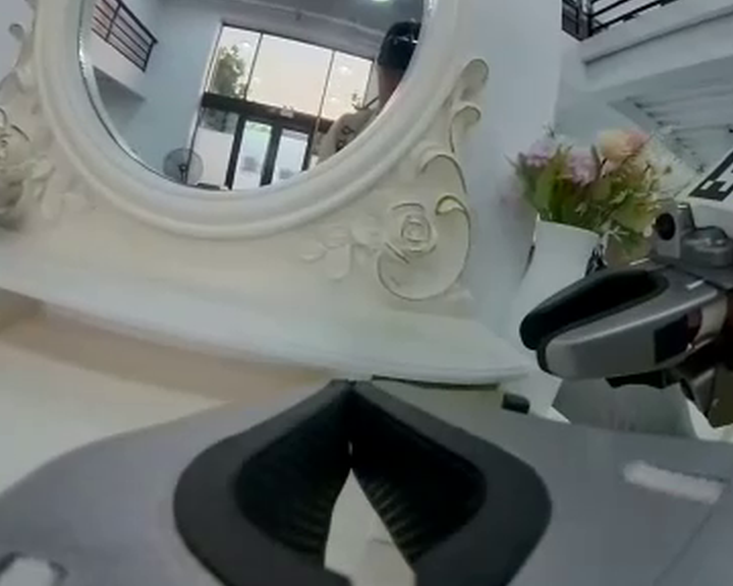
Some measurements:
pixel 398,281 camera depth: 36.4 cm
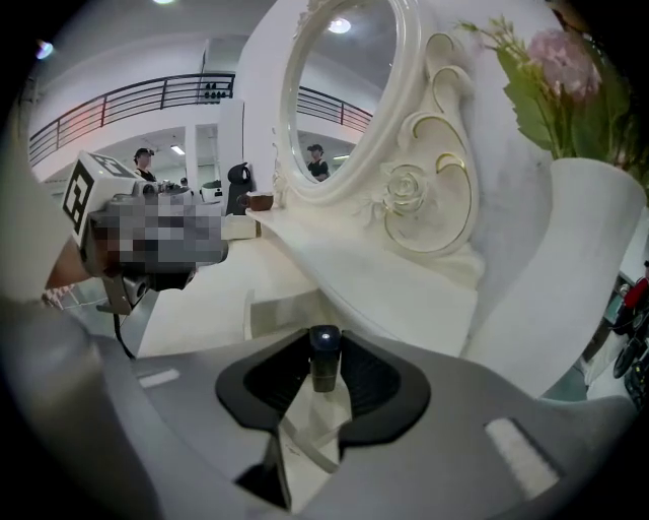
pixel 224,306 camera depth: 23.0 cm
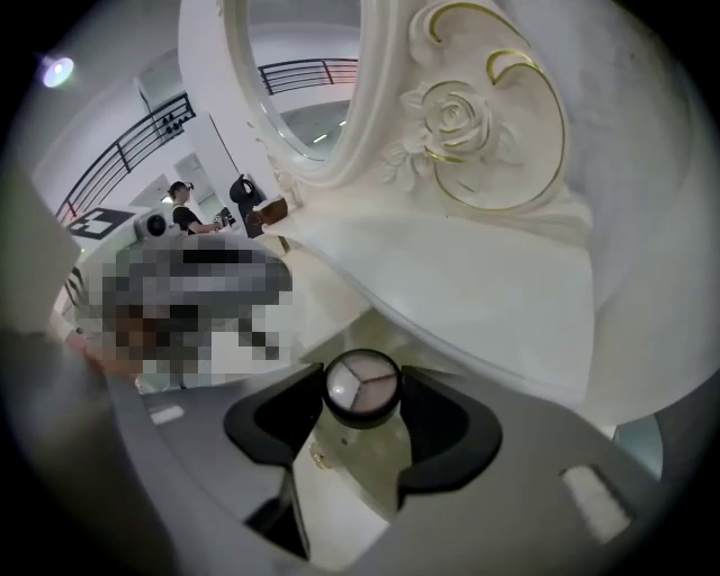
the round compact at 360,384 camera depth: 8.8 cm
